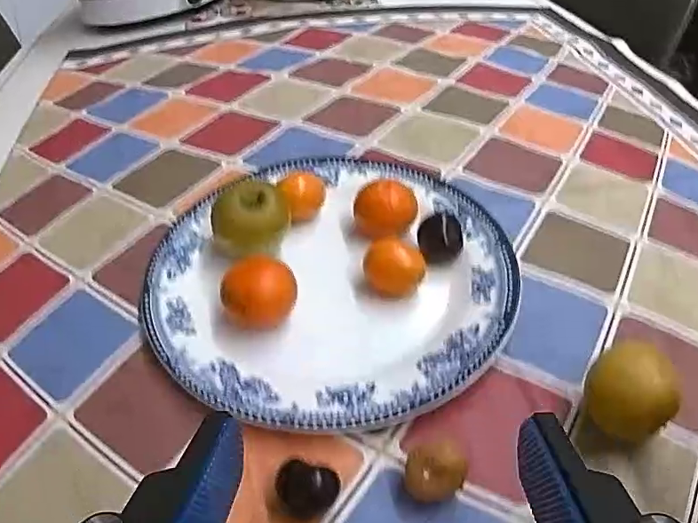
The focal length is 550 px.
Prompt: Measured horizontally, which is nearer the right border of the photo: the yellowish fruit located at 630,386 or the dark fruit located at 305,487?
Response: the yellowish fruit

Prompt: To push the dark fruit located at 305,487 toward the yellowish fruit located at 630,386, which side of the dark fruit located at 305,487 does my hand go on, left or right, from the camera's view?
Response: left

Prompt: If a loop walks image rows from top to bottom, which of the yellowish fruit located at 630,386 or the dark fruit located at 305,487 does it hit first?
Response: the yellowish fruit

